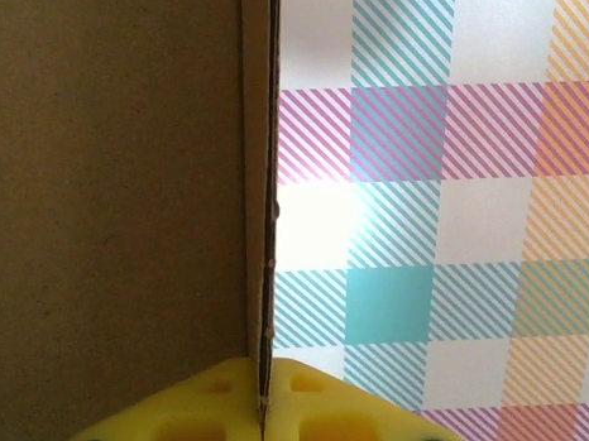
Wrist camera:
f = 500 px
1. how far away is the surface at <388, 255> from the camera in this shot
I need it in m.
~0.500 metres
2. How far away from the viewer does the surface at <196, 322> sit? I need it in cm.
~11.3 centimetres
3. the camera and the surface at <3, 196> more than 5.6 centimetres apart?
yes
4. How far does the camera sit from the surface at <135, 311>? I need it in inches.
~4.5 inches
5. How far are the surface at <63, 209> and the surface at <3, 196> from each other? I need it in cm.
~1.4 centimetres
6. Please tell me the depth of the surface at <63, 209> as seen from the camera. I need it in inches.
~4.4 inches
